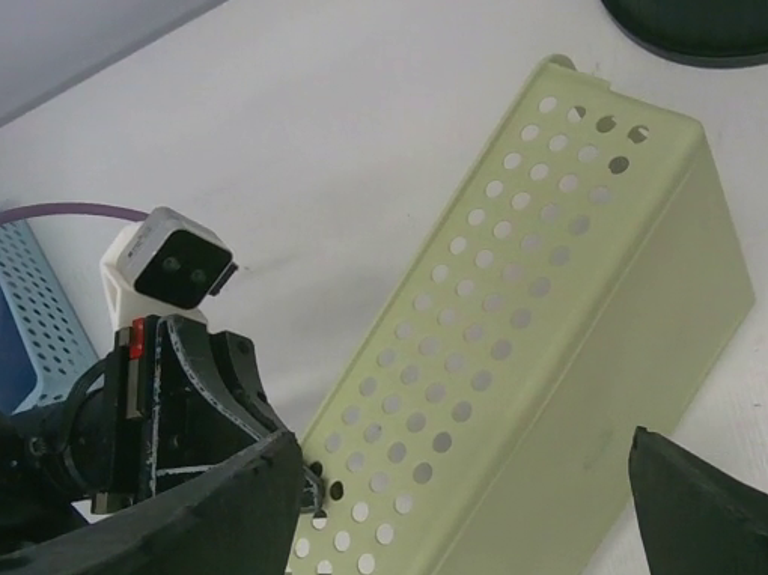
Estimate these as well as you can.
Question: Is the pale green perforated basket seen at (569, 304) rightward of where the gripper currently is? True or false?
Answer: True

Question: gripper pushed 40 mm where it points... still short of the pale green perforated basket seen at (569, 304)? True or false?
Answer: True

